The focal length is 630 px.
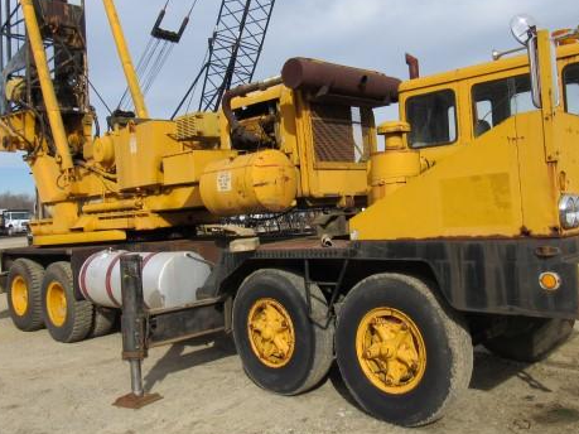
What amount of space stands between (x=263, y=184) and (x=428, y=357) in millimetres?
2338

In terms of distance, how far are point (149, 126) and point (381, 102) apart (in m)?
2.75

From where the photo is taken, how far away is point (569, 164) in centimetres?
384

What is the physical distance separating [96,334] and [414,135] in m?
5.30

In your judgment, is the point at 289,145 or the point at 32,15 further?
the point at 32,15

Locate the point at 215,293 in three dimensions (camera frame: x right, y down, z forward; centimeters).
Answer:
(-71, 72, 605)

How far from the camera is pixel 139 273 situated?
215 inches

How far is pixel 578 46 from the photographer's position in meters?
4.85

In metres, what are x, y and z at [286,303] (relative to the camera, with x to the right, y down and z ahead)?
(-0.02, 0.71, 5.27)

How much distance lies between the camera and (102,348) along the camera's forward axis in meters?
7.84

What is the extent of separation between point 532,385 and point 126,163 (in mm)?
5254

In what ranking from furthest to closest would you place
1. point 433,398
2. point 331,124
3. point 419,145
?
point 331,124
point 419,145
point 433,398

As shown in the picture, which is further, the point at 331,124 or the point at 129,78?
the point at 129,78

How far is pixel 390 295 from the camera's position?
14.5ft

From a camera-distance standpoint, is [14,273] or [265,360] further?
[14,273]

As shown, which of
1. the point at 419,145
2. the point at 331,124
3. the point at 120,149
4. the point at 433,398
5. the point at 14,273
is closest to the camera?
the point at 433,398

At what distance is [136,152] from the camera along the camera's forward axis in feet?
25.3

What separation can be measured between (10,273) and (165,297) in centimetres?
422

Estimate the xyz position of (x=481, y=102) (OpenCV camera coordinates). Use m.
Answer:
(1.59, -0.95, 5.14)

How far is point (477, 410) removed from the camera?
15.8ft

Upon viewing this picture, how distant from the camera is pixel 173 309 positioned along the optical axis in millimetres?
5723

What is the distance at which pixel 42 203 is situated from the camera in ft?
32.5

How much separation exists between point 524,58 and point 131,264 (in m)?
3.64
